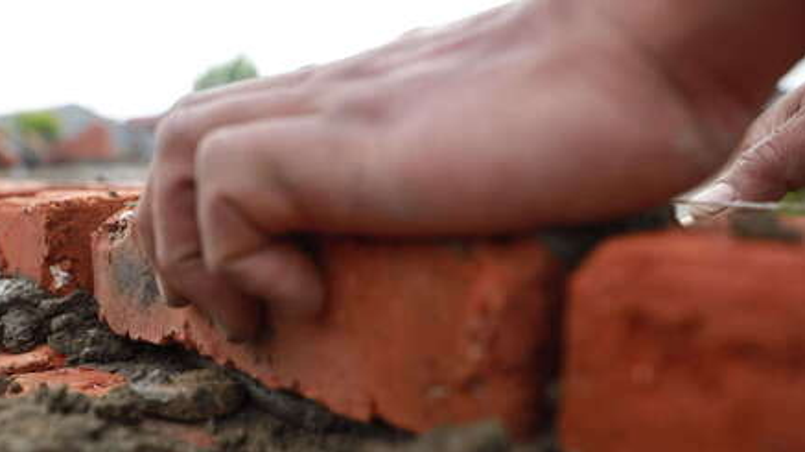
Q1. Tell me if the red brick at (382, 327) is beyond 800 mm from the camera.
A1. Nope.

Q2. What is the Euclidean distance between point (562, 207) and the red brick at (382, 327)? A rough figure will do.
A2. 91 mm.

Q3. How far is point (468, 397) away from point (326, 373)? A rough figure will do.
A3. 77 mm.

